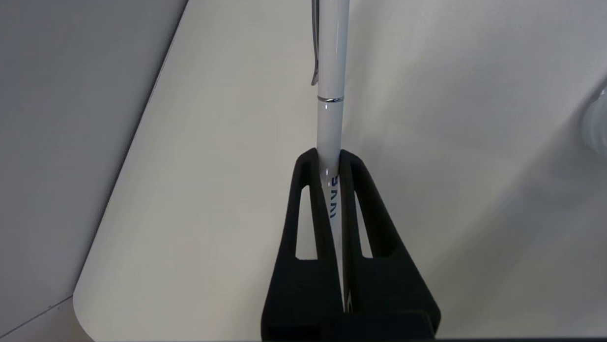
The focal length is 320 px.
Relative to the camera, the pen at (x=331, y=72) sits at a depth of ten centimetres.
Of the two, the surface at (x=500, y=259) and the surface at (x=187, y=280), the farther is the surface at (x=187, y=280).
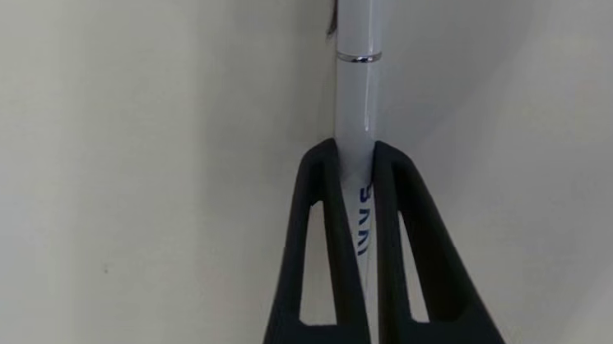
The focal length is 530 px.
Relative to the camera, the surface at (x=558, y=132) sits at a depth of twelve centimetres.
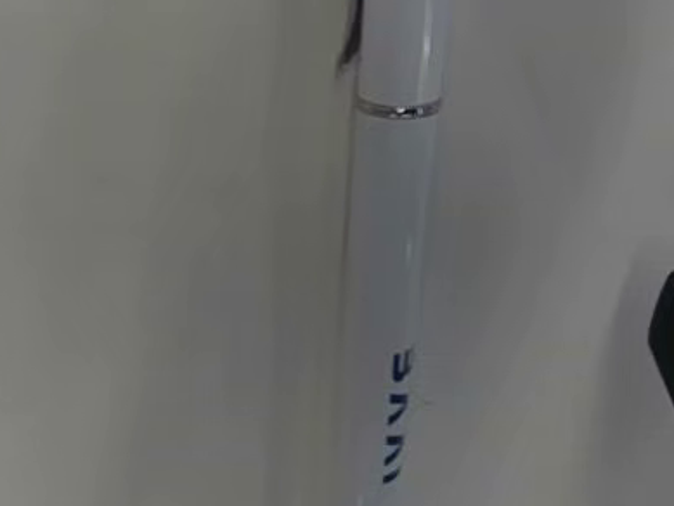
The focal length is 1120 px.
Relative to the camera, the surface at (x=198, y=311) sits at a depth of fourteen centimetres.
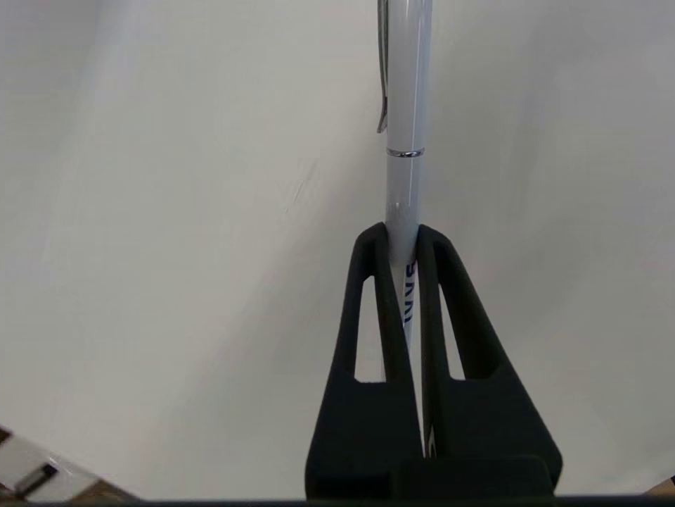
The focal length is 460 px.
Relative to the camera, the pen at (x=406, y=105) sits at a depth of ten centimetres.
